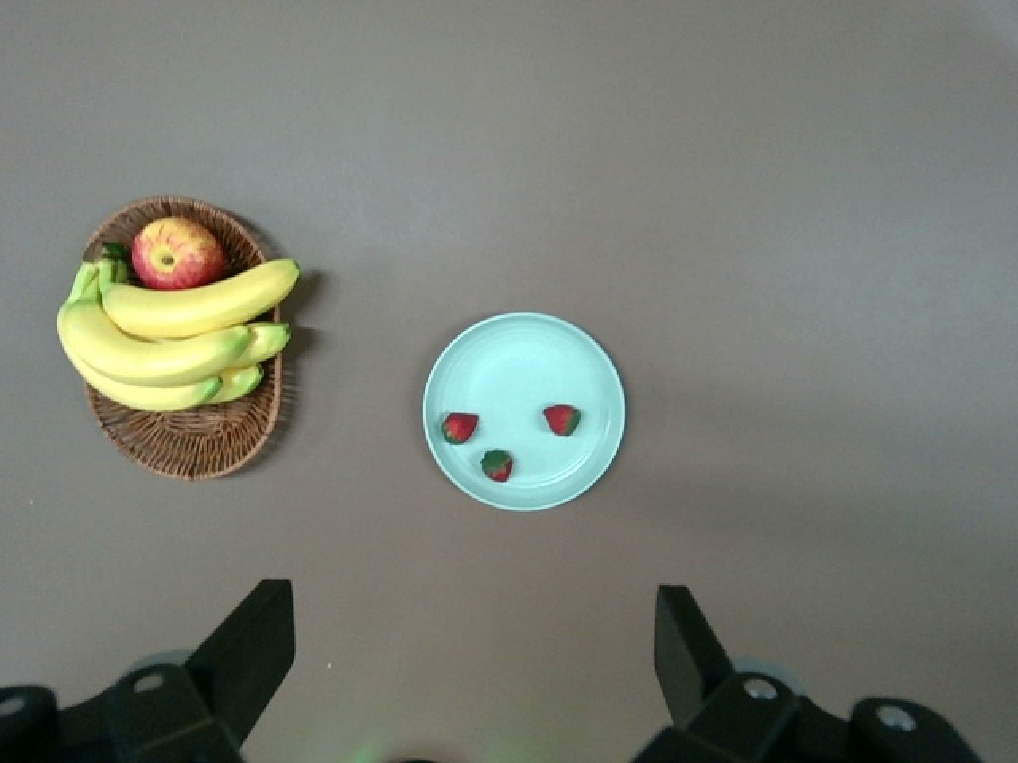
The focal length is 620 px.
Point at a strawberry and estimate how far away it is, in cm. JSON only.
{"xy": [563, 417], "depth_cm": 59.9}
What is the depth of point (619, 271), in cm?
60.8
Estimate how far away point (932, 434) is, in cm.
61.7
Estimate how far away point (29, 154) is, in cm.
61.7
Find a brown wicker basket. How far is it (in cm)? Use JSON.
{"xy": [207, 441], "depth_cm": 64.5}
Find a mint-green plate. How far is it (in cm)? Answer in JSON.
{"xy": [517, 364], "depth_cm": 62.1}
